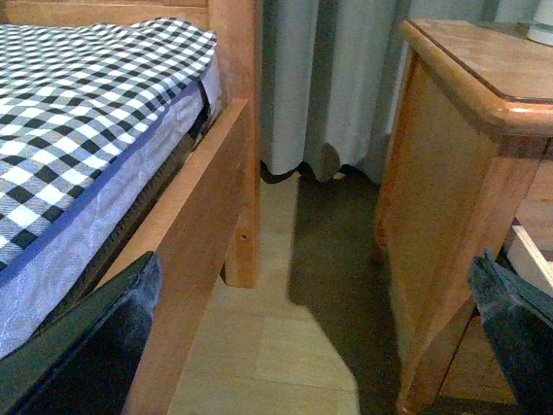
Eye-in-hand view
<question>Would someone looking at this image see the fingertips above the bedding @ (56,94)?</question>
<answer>No.</answer>
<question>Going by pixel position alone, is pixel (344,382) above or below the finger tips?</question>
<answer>Below.</answer>
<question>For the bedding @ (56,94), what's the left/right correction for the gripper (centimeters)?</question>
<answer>17 cm to the left.</answer>
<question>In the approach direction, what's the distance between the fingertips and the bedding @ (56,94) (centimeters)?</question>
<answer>21 cm.</answer>
